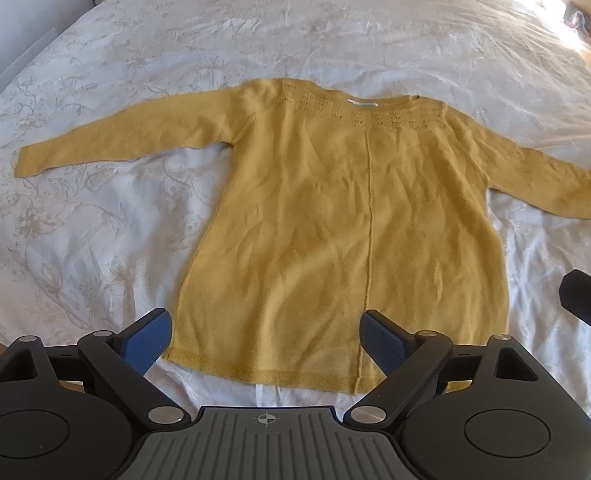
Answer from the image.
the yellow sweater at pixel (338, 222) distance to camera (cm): 41
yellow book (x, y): No yellow book in view
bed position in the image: (223, 12)
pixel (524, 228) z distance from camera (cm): 43
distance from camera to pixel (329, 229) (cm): 41
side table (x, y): No side table visible
